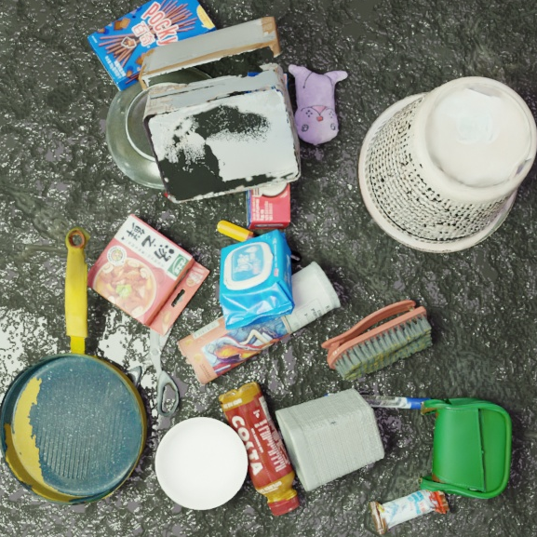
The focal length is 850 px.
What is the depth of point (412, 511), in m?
1.143
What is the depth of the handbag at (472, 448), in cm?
113.8
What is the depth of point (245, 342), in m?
1.102
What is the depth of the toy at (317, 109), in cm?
117.2
